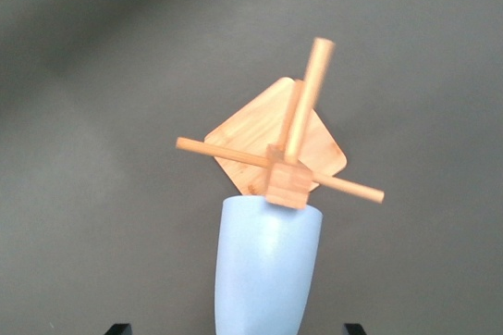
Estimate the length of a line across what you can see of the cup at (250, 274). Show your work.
Physical span ≈ 6.8 cm
Endpoints: (216, 270), (309, 283)
Span in pixels = √((309 - 216)² + (283 - 270)²) = 94 px
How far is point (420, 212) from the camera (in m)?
0.559
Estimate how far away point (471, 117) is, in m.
0.527
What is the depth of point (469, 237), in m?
0.566
